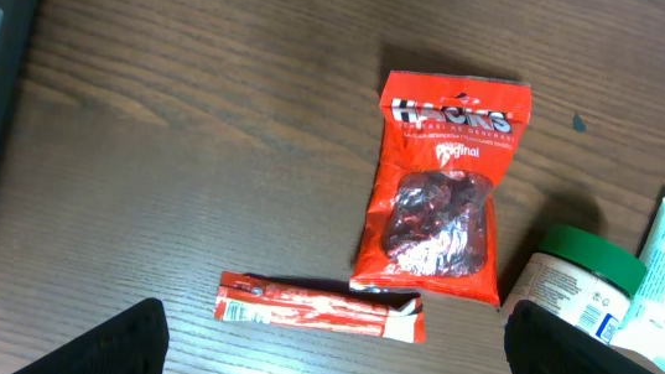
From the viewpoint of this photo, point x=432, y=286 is 284 mm away.
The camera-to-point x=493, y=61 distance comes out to 311 mm.
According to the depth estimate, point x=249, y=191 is 291 mm from the camera.
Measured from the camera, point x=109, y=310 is 282 mm away.
